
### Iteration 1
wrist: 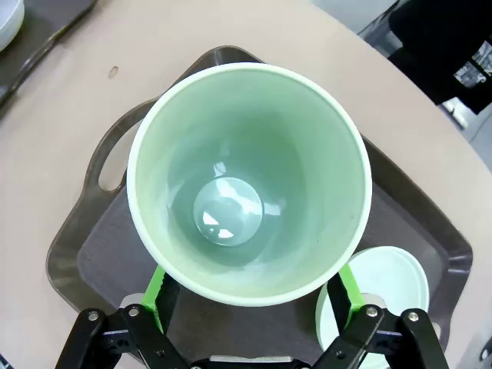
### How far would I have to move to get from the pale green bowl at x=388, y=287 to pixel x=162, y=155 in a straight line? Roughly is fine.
Roughly 23 cm in a straight line.

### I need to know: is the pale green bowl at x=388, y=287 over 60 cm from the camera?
Nope

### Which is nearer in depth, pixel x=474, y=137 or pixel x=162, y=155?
Pixel x=162, y=155, it seems.

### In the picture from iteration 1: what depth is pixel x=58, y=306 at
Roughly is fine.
22 cm from the camera.

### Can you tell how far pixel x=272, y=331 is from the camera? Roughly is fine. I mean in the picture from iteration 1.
About 24 cm from the camera.


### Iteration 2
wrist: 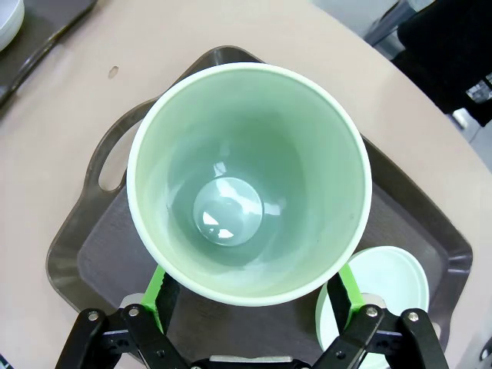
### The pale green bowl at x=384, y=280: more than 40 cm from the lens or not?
Nope

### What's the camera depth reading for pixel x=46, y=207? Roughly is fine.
23 cm, roughly.


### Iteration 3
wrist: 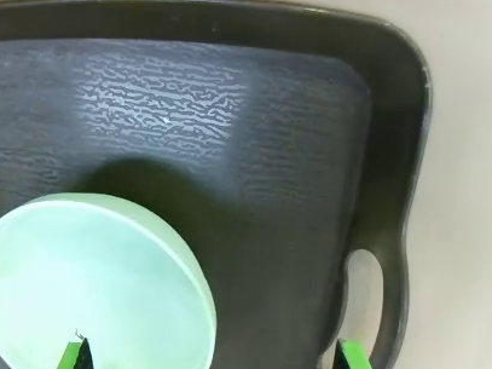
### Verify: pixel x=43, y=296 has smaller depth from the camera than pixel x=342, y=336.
Yep


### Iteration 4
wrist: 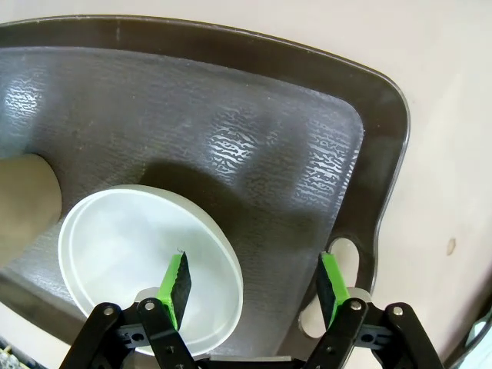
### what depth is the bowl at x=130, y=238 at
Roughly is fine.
The camera is 16 cm from the bowl at x=130, y=238.

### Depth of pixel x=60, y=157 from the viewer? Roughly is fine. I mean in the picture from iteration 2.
About 24 cm.


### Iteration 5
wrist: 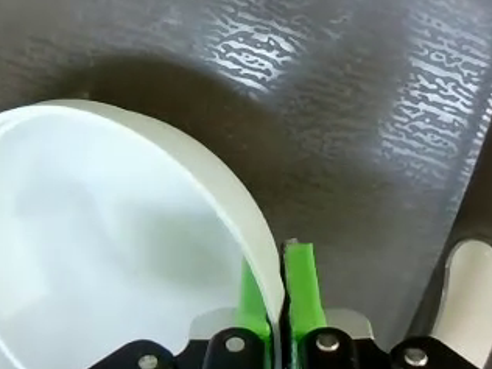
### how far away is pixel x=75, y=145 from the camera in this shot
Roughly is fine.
16 cm from the camera.


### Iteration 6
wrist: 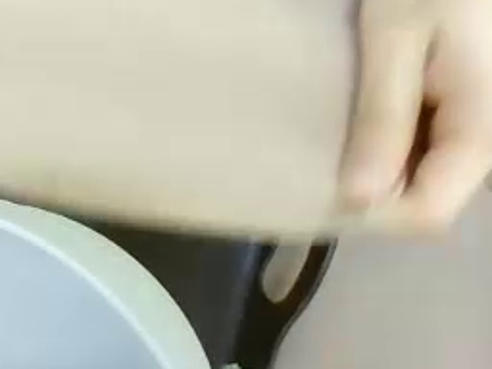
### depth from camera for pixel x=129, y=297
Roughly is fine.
13 cm or so.

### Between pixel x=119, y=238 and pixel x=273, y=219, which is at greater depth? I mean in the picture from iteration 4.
Pixel x=273, y=219 is deeper.

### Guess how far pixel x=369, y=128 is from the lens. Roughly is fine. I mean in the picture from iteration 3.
Pixel x=369, y=128 sits about 19 cm away.

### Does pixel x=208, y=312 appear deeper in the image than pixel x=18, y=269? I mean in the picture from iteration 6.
Yep

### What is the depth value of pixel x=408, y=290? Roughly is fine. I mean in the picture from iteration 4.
It's roughly 20 cm from the lens.

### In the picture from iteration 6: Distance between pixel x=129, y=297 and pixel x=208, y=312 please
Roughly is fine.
It's about 24 cm.

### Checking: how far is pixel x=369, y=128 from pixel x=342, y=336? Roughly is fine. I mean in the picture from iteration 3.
roughly 11 cm

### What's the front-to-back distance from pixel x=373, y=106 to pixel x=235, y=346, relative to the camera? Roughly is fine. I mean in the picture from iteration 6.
Pixel x=235, y=346 is farther by 14 cm.

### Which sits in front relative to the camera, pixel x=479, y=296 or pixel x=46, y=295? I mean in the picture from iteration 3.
Pixel x=46, y=295.

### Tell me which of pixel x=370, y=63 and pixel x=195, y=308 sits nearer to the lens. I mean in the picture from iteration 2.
I'd say pixel x=195, y=308.

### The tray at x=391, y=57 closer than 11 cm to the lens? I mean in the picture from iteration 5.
Nope

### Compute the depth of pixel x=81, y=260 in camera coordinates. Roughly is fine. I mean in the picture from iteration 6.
Somewhere near 13 cm.

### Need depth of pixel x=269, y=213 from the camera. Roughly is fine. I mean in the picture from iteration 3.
About 21 cm from the camera.

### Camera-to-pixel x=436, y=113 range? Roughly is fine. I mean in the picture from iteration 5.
About 17 cm.

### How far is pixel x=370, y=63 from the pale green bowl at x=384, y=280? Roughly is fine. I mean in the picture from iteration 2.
About 26 cm.

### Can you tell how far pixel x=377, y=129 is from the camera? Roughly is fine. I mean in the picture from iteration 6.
It's roughly 23 cm from the lens.

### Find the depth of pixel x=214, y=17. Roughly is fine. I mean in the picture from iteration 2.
The depth is 29 cm.

